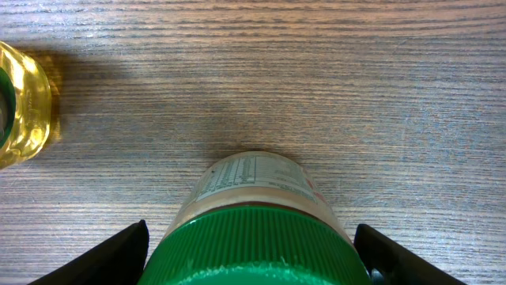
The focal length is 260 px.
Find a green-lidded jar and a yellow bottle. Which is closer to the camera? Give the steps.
Green-lidded jar: at (255, 233), depth: about 6.3 cm
Yellow bottle: at (25, 92), depth: about 10.9 cm
Depths: 6.3 < 10.9
Closer to the camera: green-lidded jar
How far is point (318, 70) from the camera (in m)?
0.119
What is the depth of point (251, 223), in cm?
6.6
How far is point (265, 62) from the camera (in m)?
0.118
